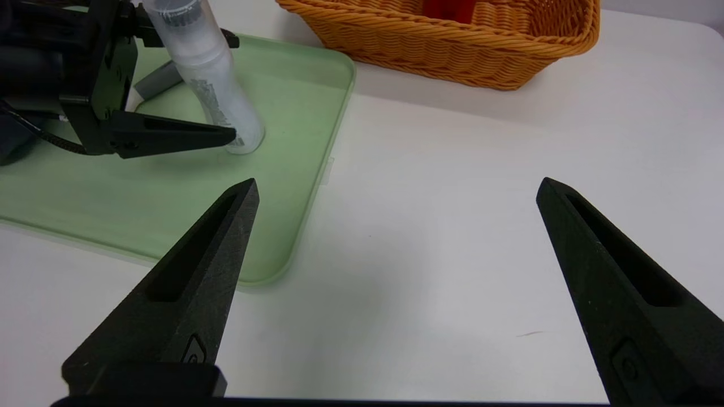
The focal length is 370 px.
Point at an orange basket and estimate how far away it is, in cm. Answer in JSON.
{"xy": [491, 52], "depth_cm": 33.1}
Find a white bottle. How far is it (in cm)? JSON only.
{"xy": [182, 17], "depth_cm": 23.0}
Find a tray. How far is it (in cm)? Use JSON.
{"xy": [119, 204], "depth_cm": 33.4}
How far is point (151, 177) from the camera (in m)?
0.346
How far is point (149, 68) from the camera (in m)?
0.408
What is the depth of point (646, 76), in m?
0.406
